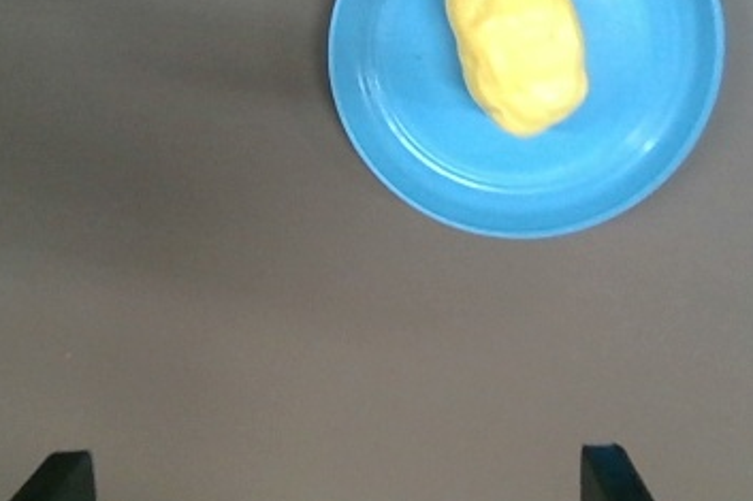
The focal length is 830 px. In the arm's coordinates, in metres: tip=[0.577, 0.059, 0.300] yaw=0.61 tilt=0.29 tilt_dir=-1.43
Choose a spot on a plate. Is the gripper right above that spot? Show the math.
Plate: at (399, 54)
Spot straight below the gripper: (441, 69)
Error right in the image: about -0.022 m
Error up in the image: about 0.008 m
Image right, in the arm's axes = (cos(yaw), sin(yaw)) = (cos(0.61), sin(0.61)) = (0.820, 0.573)
Image up, in the arm's axes = (-sin(yaw), cos(yaw)) = (-0.573, 0.820)
Move = error right * image right + error up * image up = -0.022 * (0.820, 0.573) + 0.008 * (-0.573, 0.820) = (-0.023, -0.006) m
New position = tip + move = (0.577, 0.059) + (-0.023, -0.006) = (0.554, 0.053) m
Length of the move = sqrt((-0.023)^2 + (-0.006)^2) = 0.024 m
Lined up (within 0.02 m)? 0.024 >= 0.02, so no
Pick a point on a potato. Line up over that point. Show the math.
Potato: at (517, 39)
Spot straight below the gripper: (441, 69)
Error right in the image: about 0.038 m
Error up in the image: about 0.026 m
Image right, in the arm's axes = (cos(yaw), sin(yaw)) = (cos(0.61), sin(0.61)) = (0.820, 0.573)
Image up, in the arm's axes = (-sin(yaw), cos(yaw)) = (-0.573, 0.820)
Move = error right * image right + error up * image up = 0.038 * (0.820, 0.573) + 0.026 * (-0.573, 0.820) = (0.016, 0.043) m
New position = tip + move = (0.577, 0.059) + (0.016, 0.043) = (0.593, 0.102) m
Length of the move = sqrt(0.016^2 + 0.043^2) = 0.046 m
Already lined up (within 0.02 m)? 0.046 >= 0.02, so no
